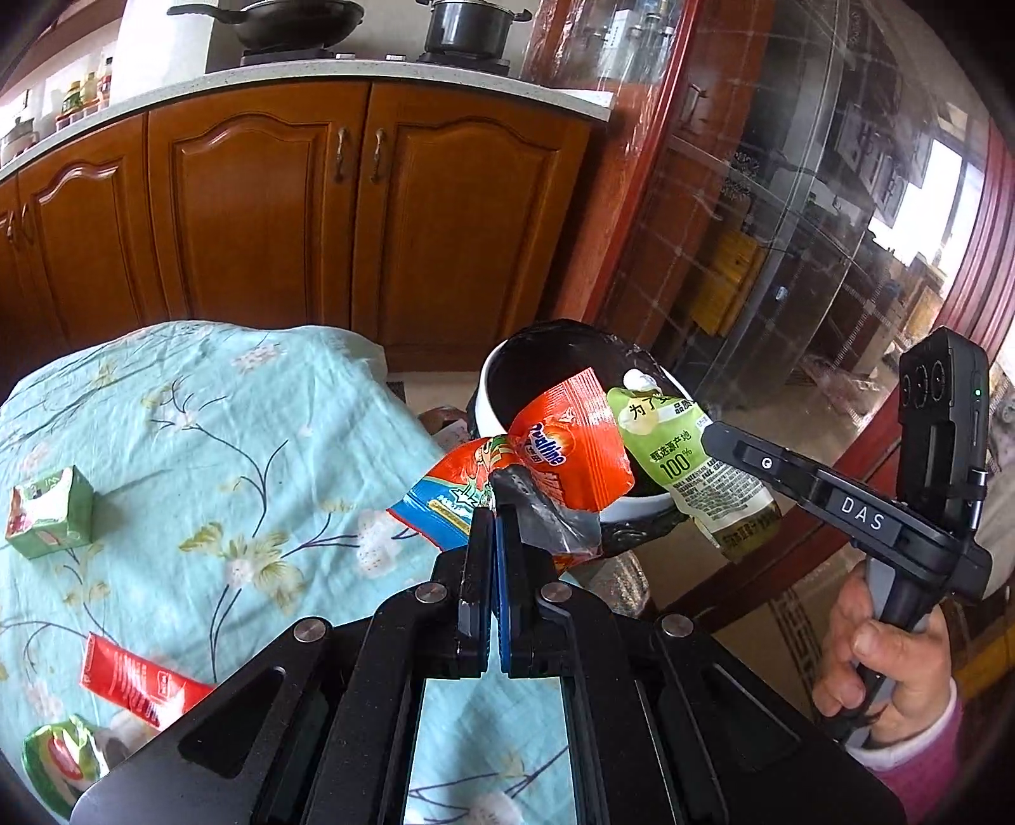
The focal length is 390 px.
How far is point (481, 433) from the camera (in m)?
0.29
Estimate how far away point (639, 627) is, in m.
0.07
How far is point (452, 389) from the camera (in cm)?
105.4
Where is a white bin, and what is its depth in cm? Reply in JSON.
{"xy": [491, 375], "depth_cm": 31.0}
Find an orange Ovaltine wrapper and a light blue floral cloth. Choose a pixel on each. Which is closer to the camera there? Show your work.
Orange Ovaltine wrapper: at (571, 444), depth: about 13.1 cm
Light blue floral cloth: at (189, 406), depth: about 25.2 cm
Depths: 13.1 < 25.2
Answer: orange Ovaltine wrapper
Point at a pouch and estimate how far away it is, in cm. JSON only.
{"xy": [686, 457], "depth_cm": 17.6}
